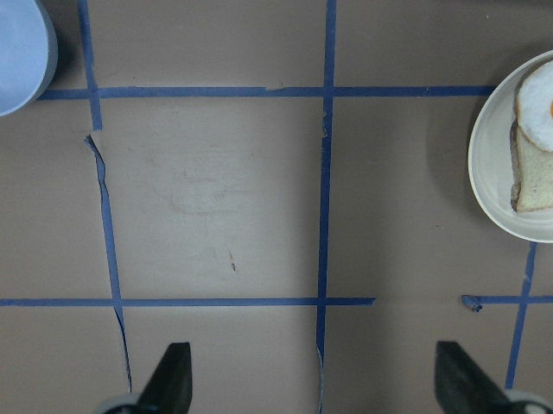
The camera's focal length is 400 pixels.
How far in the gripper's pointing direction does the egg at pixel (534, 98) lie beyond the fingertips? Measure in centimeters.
24 cm.
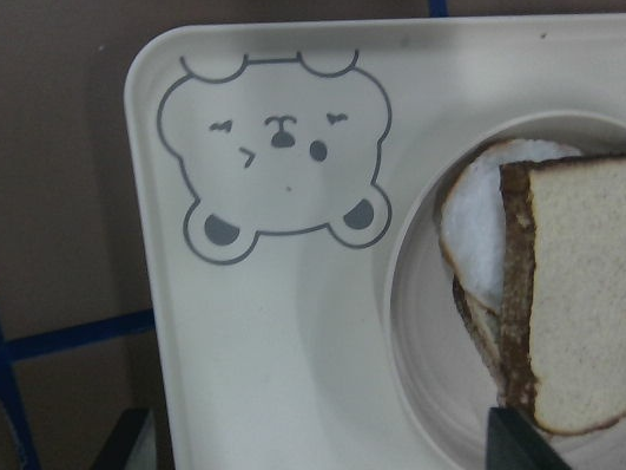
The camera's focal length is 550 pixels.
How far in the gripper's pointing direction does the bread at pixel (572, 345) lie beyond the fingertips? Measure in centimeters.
9 cm.
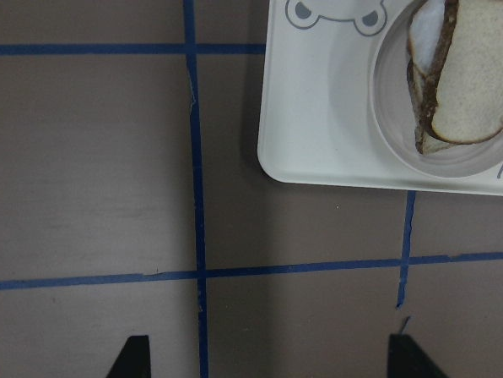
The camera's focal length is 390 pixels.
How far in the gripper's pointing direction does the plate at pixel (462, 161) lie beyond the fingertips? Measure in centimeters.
30 cm.
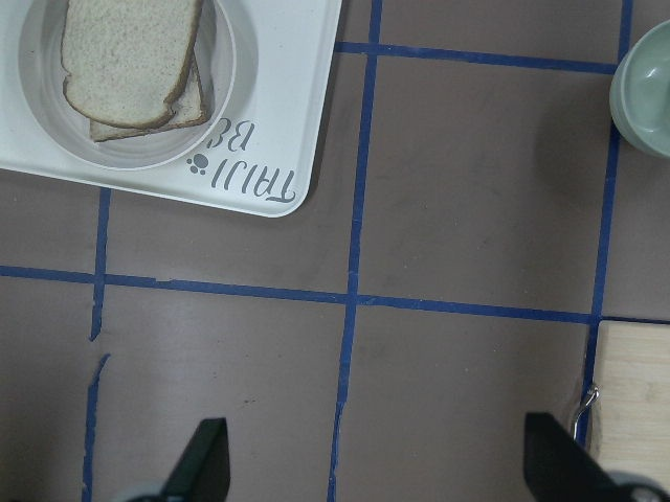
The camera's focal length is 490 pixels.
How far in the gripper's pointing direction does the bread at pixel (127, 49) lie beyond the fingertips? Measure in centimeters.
28 cm.
